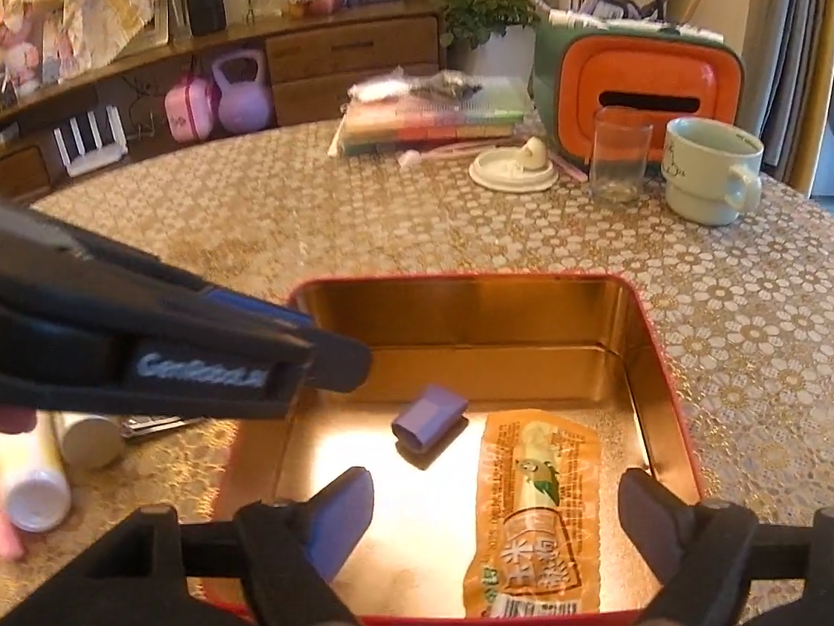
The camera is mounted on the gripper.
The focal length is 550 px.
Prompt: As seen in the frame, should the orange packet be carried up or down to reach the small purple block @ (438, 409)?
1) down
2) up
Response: 2

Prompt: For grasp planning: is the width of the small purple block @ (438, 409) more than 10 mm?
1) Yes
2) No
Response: 1

